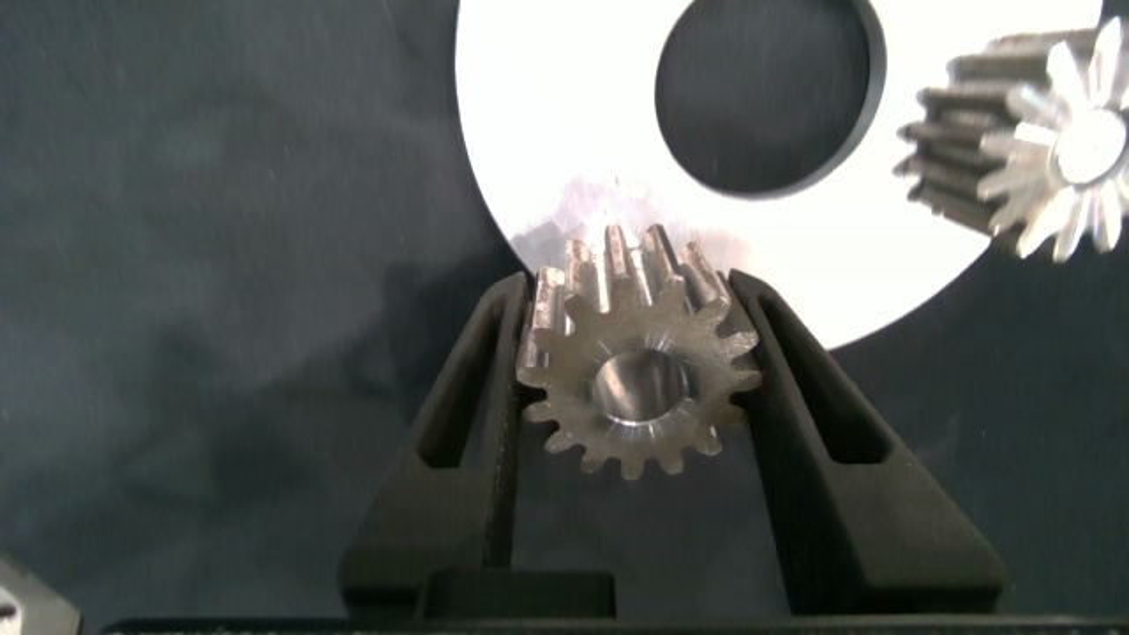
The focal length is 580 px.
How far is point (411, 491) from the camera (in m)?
0.072
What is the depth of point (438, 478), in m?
0.073
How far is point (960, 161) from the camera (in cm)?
11.7
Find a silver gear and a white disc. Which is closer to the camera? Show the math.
Silver gear: at (637, 374), depth ~ 9.9 cm
White disc: at (583, 131), depth ~ 13.0 cm
Depths: 9.9 < 13.0
Closer to the camera: silver gear
